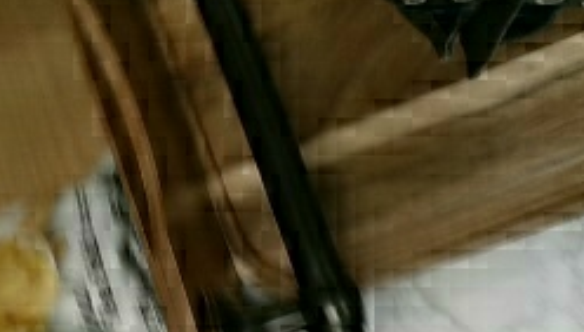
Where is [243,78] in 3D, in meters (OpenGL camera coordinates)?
(-0.023, 0.041, -0.344)

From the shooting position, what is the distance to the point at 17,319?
341 millimetres

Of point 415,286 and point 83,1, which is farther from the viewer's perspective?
point 415,286

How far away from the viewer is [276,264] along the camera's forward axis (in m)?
0.396

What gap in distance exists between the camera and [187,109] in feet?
1.371

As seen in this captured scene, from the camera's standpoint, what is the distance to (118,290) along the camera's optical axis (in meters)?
0.340

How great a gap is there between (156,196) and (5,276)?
9.4 centimetres

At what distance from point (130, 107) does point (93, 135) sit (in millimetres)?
84

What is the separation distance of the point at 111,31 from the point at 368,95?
0.141 metres

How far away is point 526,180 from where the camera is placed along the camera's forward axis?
38.1 cm

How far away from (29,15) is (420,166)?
0.792 feet

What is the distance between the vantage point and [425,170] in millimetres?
391

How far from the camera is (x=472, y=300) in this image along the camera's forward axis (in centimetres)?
38.6

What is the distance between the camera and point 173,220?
32.1 centimetres

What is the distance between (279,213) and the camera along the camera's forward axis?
33.2cm

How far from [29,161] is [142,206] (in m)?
0.131

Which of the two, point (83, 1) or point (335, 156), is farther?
point (335, 156)

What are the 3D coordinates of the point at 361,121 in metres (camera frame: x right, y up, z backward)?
(0.039, 0.025, -0.402)

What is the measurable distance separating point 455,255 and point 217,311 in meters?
0.143

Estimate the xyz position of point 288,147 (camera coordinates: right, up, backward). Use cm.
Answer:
(-0.2, 0.9, -33.8)
